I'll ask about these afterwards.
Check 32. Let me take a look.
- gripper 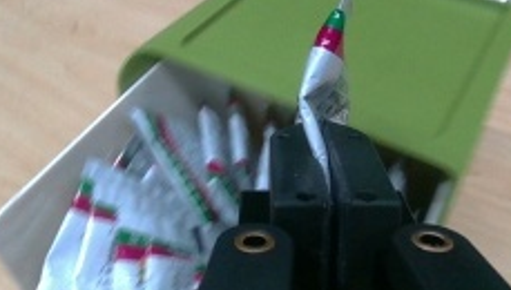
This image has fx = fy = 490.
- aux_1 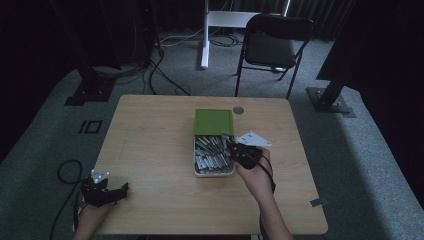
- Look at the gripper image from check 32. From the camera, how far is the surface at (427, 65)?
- Estimated at 19.9 centimeters.
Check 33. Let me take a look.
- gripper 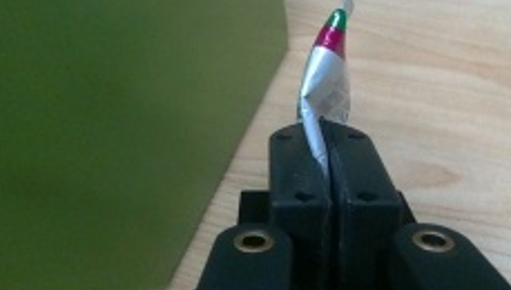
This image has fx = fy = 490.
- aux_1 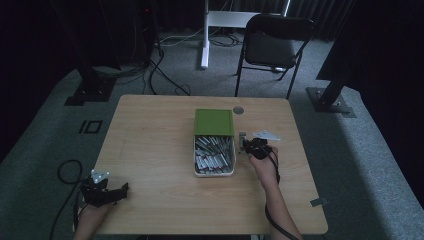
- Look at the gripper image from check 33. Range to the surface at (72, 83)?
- Approximately 9.7 centimeters.
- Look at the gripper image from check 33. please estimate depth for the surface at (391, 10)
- Looks like 22.4 centimeters.
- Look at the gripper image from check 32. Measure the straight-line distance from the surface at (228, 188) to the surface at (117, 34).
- It comes to 29.9 centimeters.
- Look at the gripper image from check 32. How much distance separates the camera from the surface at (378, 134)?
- 16.9 centimeters from the camera.
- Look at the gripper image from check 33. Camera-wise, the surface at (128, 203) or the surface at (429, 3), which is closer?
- I'd say the surface at (128, 203).
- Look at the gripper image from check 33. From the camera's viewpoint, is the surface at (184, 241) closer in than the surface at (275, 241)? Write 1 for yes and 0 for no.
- 0
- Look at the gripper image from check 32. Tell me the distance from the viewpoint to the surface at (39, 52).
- 43.4 centimeters from the camera.
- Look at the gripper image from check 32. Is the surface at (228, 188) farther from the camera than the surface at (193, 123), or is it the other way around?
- The surface at (193, 123) is more distant.
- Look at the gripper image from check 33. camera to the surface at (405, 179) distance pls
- Somewhere near 16.9 centimeters.
